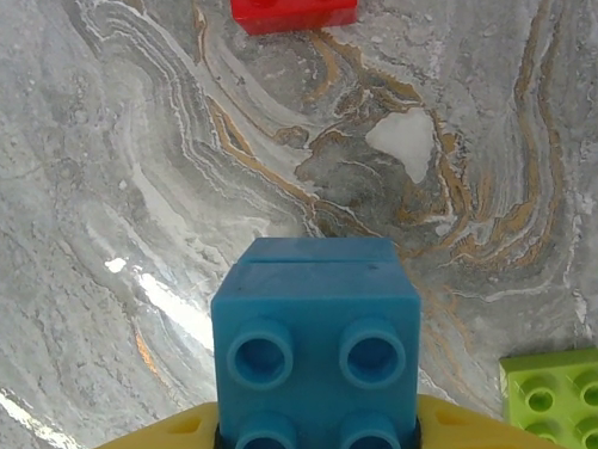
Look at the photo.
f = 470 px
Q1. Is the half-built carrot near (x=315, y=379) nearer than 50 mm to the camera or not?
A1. no

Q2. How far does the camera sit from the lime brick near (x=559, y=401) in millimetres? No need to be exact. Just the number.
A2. 139

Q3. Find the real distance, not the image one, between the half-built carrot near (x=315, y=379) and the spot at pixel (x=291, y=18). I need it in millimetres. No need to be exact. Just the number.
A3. 94

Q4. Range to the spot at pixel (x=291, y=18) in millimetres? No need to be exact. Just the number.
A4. 124

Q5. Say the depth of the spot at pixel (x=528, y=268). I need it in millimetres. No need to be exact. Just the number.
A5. 143

